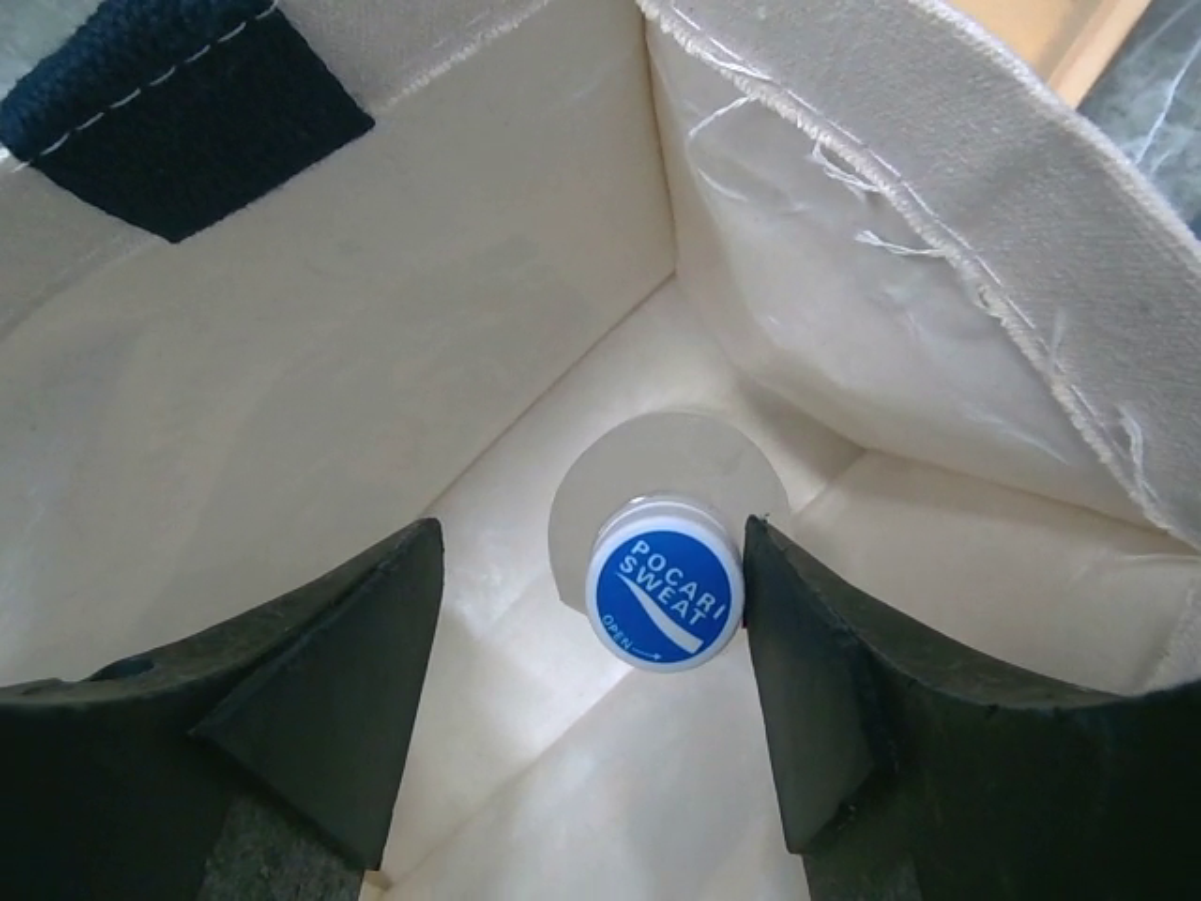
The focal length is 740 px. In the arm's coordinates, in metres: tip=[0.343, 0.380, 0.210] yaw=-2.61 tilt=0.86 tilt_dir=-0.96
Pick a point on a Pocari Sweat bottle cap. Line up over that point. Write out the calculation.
Pocari Sweat bottle cap: pixel (665, 571)
Where the gripper would land: (588, 538)
Error right in the picture ≈ 0.016 m
Error up in the picture ≈ -0.004 m
Picture right, in the arm's axes = (cos(yaw), sin(yaw)) = (cos(-2.61), sin(-2.61)) = (-0.862, -0.507)
Picture up, in the arm's axes = (-sin(yaw), cos(yaw)) = (0.507, -0.862)
Move = error right × picture right + error up × picture up = 0.016 × (-0.862, -0.507) + (-0.004) × (0.507, -0.862) = (-0.016, -0.005) m
Target = tip + move = (0.343, 0.380) + (-0.016, -0.005) = (0.327, 0.375) m
Length of the move = √((-0.016)² + (-0.005)²) = 0.017 m
Lined up already (within 0.02 m)? 0.017 < 0.02, so yes
